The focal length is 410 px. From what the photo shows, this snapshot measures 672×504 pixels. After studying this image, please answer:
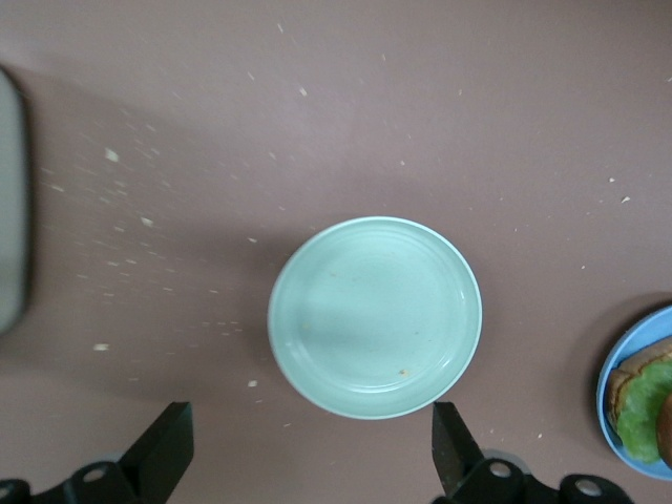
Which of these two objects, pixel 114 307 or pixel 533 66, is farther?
pixel 114 307

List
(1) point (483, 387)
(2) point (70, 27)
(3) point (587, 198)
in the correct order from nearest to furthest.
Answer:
(2) point (70, 27) → (3) point (587, 198) → (1) point (483, 387)

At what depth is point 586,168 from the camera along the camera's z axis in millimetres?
384

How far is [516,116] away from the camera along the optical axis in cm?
37.2

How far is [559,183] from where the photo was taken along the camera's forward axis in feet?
1.266

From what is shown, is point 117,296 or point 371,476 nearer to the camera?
point 117,296

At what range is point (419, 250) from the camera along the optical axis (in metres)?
0.382

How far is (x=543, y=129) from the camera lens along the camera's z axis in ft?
1.232

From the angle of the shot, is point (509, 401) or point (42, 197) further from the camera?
point (509, 401)

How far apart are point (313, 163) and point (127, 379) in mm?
283

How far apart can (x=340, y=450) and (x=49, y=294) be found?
329 millimetres

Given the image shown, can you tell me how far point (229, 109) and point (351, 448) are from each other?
36.0 centimetres

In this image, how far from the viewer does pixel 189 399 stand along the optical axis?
0.411 m

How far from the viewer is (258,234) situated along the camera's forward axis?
1.255 ft

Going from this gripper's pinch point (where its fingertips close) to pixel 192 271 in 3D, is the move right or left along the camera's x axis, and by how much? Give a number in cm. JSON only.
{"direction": "left", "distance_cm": 12.9}

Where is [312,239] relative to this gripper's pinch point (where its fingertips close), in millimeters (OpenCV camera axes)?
(-13, -77, 197)

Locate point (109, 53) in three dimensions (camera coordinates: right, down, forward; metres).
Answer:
(-0.197, -0.175, 0.347)

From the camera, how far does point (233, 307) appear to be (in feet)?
1.295

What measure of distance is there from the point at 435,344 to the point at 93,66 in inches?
15.82

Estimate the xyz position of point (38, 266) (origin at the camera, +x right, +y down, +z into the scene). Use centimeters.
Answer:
(-28.2, 0.9, 37.8)

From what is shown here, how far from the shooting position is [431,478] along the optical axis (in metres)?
0.442

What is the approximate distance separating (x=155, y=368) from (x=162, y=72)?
0.910 ft

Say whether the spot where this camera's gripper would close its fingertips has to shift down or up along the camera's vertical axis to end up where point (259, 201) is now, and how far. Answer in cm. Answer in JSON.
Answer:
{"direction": "up", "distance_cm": 11.3}

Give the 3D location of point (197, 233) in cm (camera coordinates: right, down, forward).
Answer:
(-13.2, -2.1, 38.0)

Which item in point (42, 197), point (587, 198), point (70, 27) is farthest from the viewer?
point (587, 198)

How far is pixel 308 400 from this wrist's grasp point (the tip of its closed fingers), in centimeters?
26.9

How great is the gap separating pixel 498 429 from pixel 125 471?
1.368ft
